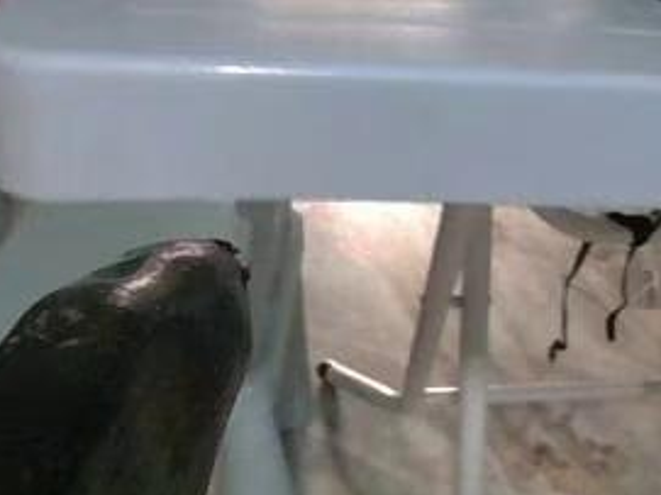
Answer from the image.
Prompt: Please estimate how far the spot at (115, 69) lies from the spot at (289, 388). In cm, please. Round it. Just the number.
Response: 85

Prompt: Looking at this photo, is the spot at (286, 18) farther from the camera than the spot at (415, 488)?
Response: No

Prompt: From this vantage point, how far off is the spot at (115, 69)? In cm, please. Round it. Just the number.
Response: 27

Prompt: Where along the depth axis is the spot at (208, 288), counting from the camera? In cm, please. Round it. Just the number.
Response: 9

